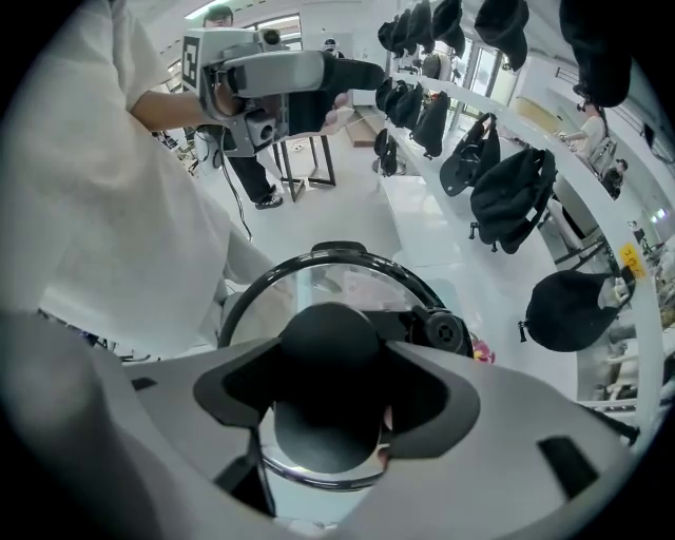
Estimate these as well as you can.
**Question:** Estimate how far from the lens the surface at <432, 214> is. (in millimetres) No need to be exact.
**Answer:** 1090 mm.

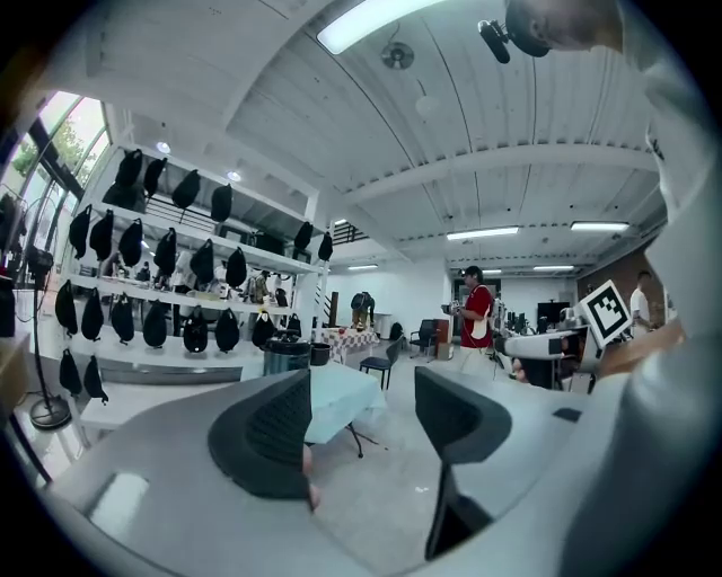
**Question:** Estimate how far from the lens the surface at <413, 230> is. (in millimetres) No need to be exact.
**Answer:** 3614 mm.

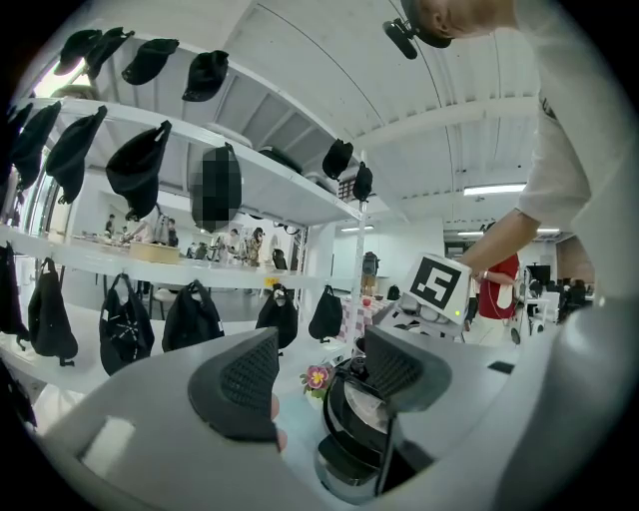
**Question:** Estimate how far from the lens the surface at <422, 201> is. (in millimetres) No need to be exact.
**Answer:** 3008 mm.

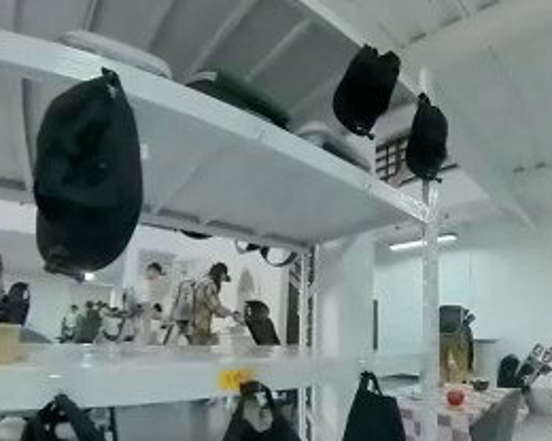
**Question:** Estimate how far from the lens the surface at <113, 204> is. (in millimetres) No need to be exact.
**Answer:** 383 mm.

